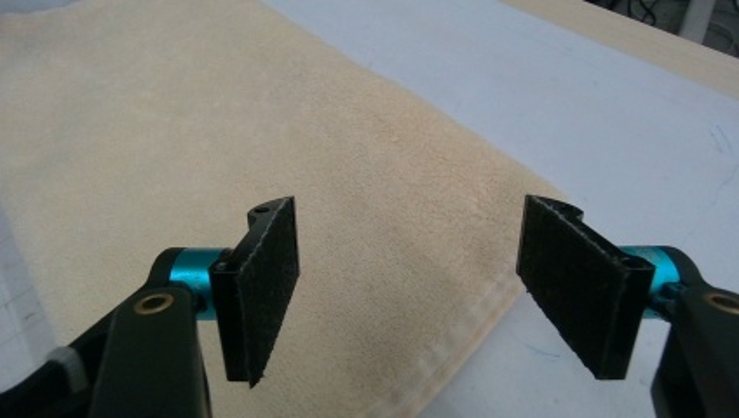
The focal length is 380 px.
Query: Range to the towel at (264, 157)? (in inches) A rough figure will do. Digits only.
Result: 7
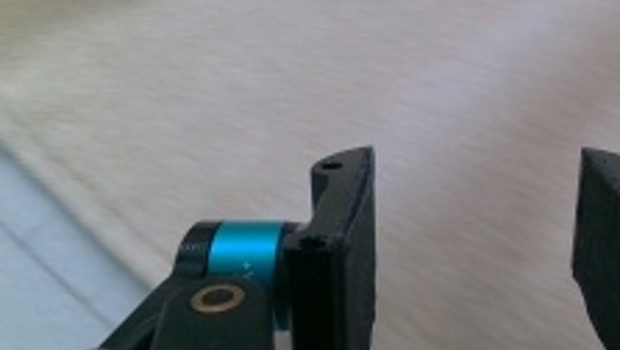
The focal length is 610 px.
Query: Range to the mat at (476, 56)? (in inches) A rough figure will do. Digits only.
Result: 7
